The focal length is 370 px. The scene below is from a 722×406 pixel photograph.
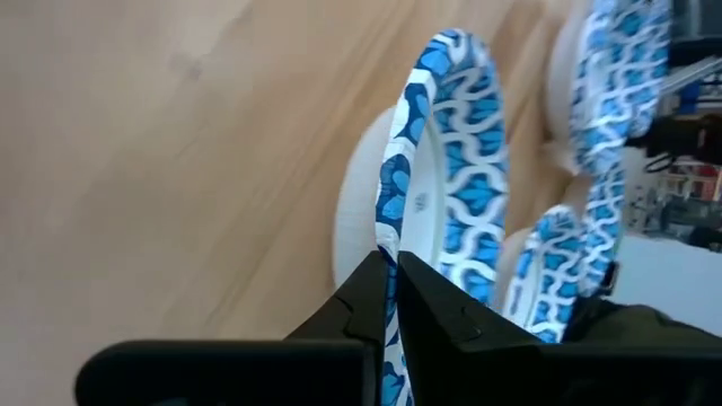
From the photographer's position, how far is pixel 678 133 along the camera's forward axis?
78.0 centimetres

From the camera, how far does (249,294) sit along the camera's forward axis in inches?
6.35

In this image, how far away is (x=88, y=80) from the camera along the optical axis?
10.9cm

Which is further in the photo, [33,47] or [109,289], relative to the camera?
[109,289]

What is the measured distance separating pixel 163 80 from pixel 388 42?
11.7 cm

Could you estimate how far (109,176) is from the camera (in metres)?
0.12

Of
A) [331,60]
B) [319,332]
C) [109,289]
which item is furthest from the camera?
[331,60]

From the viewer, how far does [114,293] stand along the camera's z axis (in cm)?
12.4

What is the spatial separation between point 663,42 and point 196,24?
2.231 feet

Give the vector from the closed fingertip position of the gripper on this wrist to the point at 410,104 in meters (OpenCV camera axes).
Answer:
(0.004, -0.050, 0.003)

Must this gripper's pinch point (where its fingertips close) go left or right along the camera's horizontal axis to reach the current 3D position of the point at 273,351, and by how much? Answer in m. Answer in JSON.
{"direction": "left", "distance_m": 0.019}

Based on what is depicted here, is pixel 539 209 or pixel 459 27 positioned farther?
pixel 539 209

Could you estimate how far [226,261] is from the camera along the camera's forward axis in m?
0.15

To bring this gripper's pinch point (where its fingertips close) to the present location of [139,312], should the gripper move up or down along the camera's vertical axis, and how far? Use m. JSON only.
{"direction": "down", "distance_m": 0.019}

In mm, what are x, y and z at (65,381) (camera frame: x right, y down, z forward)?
(-97, 57, 118)

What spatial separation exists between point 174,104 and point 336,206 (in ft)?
0.29

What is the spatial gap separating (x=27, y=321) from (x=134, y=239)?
0.04 meters

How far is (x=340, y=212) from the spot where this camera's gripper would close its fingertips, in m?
0.08

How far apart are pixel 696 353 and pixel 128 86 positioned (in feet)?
0.47

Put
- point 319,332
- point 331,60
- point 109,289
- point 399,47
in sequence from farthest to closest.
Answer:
point 399,47 > point 331,60 > point 109,289 > point 319,332

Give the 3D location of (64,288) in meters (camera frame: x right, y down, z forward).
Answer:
(-0.094, 0.026, 0.114)

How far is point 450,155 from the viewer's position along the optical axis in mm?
188

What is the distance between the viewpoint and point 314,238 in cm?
18.1

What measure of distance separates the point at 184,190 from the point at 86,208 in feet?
0.10

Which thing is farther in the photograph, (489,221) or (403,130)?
(489,221)

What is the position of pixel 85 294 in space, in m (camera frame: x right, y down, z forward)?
(-0.091, 0.029, 0.118)

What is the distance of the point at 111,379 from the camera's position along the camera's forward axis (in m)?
0.04
